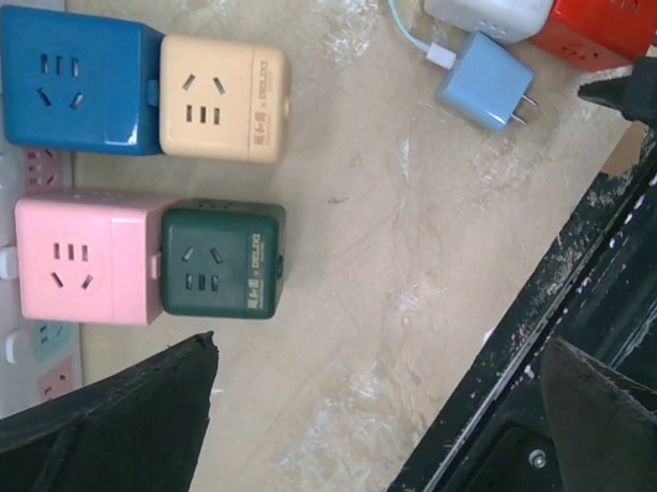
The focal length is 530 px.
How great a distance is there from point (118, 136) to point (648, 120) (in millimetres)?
225

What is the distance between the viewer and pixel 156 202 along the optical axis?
290 millimetres

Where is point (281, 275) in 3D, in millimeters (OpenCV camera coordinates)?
(-27, 18, 329)

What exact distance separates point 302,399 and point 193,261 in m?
0.14

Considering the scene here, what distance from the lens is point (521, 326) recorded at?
37.5 centimetres

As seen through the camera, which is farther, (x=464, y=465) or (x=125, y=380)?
(x=464, y=465)

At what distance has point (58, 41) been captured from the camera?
25.0 cm

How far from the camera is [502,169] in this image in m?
0.34

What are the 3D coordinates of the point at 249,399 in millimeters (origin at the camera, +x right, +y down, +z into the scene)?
(-51, 102, 361)

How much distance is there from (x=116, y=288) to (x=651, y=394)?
9.52 inches

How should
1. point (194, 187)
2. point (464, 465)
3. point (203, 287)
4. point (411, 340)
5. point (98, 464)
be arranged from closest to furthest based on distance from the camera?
point (98, 464) → point (203, 287) → point (194, 187) → point (411, 340) → point (464, 465)

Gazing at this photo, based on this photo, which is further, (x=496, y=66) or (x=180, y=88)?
(x=496, y=66)

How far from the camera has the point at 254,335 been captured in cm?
35.1

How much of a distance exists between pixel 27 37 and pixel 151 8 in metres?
0.08

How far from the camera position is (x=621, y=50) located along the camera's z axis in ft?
0.87

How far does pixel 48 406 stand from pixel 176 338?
0.841 ft

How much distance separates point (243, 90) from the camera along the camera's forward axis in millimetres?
262

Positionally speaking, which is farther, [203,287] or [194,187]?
[194,187]

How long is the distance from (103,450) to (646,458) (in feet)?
0.29

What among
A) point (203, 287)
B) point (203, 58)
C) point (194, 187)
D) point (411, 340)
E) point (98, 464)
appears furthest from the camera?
point (411, 340)

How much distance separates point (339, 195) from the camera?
0.34 m

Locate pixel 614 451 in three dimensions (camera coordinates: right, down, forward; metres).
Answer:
(0.052, 0.038, 0.090)

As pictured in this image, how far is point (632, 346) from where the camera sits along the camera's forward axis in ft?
1.21
